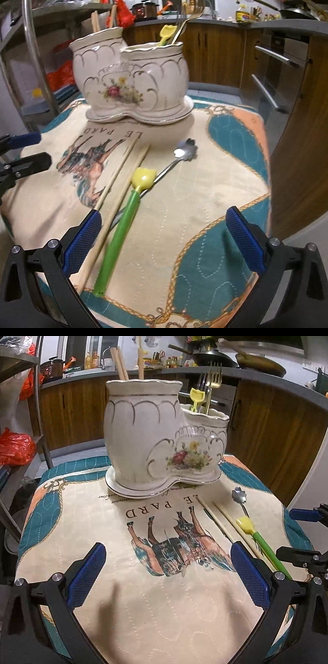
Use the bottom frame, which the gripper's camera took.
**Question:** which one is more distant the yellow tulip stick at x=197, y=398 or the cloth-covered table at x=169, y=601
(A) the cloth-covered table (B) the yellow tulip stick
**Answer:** B

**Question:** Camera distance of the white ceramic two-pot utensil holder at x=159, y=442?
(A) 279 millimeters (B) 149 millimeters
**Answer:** B

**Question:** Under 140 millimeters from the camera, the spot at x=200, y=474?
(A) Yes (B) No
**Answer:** B

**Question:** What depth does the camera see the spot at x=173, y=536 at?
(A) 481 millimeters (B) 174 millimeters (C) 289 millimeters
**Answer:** B

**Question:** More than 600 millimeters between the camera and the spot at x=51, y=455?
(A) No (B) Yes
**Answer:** B

